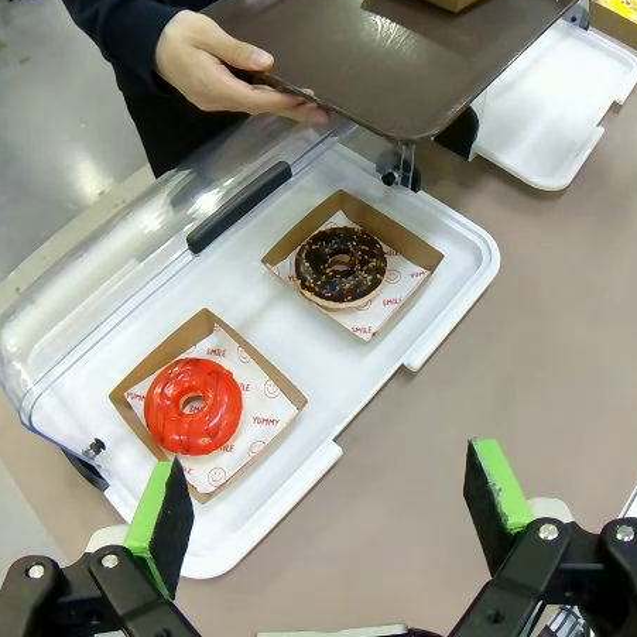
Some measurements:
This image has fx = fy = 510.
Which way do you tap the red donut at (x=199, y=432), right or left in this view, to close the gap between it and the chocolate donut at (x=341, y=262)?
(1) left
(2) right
(2)
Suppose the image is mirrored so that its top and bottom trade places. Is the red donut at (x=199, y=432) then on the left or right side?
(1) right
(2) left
(2)
